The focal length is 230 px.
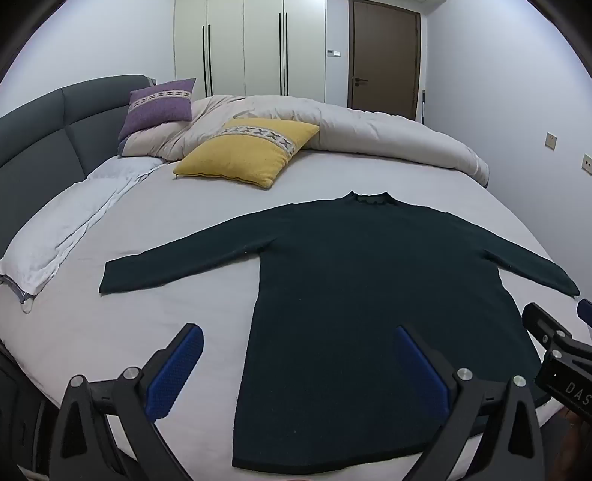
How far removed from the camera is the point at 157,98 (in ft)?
3.106

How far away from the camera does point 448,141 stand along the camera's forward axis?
0.795 meters

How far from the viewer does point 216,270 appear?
1.261 ft

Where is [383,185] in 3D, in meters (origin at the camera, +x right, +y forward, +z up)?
(0.272, 0.670, 0.176)

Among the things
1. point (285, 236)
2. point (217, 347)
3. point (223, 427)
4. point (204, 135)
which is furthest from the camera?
point (204, 135)

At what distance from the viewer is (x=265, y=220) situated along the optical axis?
1.610ft

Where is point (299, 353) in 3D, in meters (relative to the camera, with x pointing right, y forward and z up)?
(0.004, 0.251, -0.135)

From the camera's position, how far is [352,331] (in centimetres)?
27.3

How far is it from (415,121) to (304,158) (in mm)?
2537

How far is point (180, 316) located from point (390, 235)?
415 millimetres

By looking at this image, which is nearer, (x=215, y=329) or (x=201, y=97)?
(x=215, y=329)

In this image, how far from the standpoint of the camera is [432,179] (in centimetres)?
72.3

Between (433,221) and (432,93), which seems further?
(432,93)

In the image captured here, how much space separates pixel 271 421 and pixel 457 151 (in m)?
1.119

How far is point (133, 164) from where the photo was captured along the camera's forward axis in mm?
883

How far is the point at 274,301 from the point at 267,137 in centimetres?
58.8

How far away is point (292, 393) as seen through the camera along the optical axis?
0.210 m

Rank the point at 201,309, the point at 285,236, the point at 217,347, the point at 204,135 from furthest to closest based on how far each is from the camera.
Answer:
the point at 204,135
the point at 285,236
the point at 201,309
the point at 217,347

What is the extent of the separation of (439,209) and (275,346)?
569 millimetres

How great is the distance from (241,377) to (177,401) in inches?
3.53

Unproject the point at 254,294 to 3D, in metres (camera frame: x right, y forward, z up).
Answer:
(-0.064, 0.344, -0.083)

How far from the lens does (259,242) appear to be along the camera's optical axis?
421mm

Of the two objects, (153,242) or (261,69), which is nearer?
(153,242)
